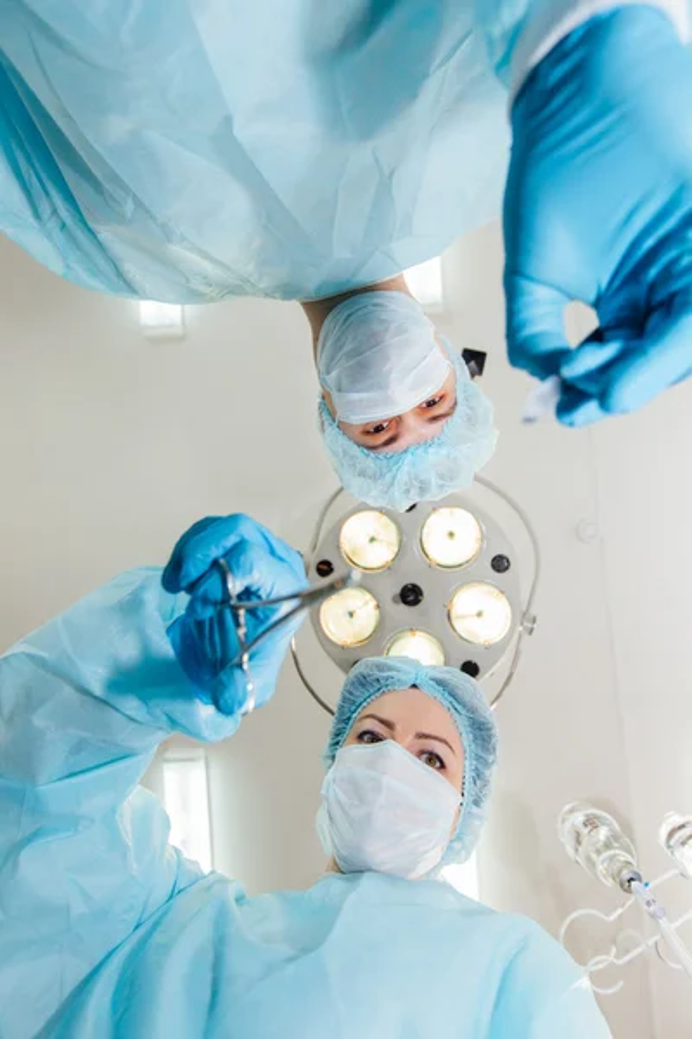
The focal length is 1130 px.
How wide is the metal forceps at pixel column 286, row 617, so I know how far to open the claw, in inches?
2.5 in wide.
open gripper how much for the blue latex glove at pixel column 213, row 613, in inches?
The blue latex glove at pixel column 213, row 613: about 4.3 in.
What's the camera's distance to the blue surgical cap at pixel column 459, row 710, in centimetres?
It's roughly 118.7 cm from the lens.
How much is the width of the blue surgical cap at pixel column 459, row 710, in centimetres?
That'd be about 19.6 cm.
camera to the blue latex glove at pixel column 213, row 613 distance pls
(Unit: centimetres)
I'd say 88.7 cm.
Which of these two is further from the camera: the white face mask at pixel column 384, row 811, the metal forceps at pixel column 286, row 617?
The white face mask is further away.
